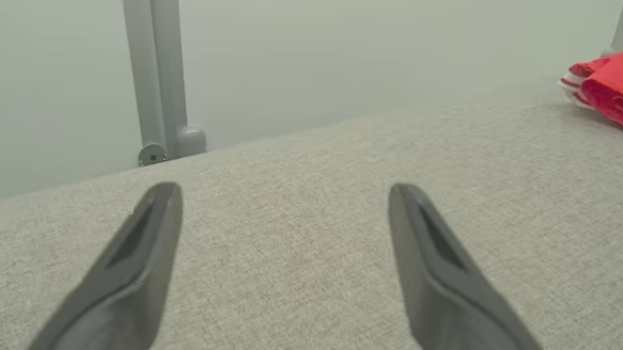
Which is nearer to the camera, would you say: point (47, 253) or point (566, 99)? point (47, 253)
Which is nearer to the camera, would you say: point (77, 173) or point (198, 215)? point (198, 215)
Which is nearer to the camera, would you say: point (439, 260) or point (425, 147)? point (439, 260)
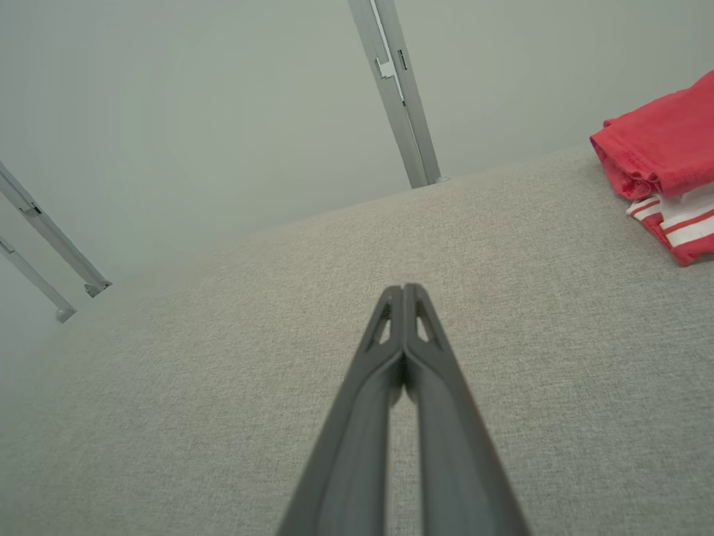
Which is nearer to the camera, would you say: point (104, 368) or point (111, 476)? point (111, 476)
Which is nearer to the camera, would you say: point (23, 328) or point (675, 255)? point (675, 255)
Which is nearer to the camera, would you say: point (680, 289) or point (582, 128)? point (680, 289)
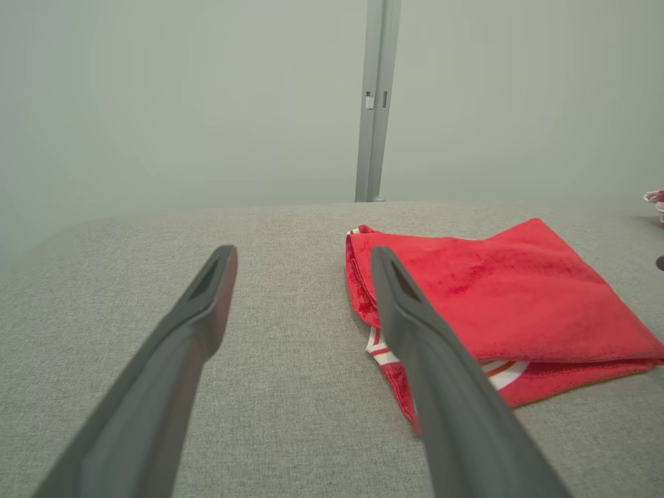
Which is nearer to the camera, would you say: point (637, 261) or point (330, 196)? point (637, 261)
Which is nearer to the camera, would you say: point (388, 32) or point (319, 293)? point (319, 293)
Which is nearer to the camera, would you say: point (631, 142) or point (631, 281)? point (631, 281)
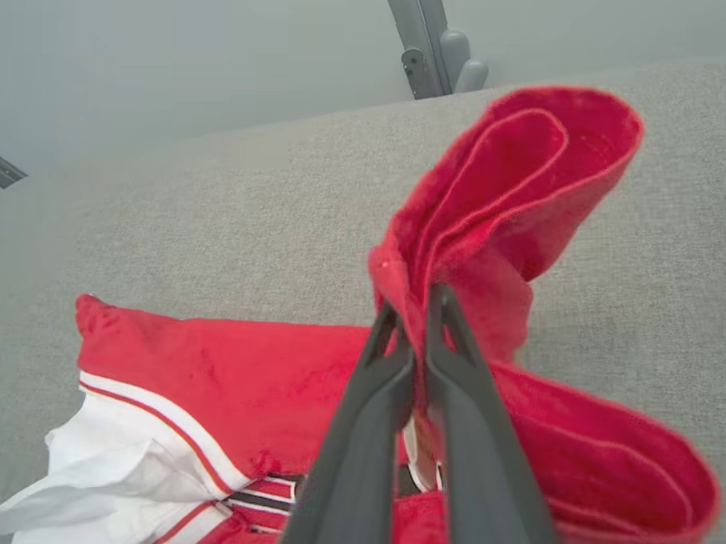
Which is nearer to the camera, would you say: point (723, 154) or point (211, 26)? point (723, 154)
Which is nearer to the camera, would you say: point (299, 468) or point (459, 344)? point (459, 344)
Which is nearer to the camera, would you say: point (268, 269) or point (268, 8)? point (268, 269)
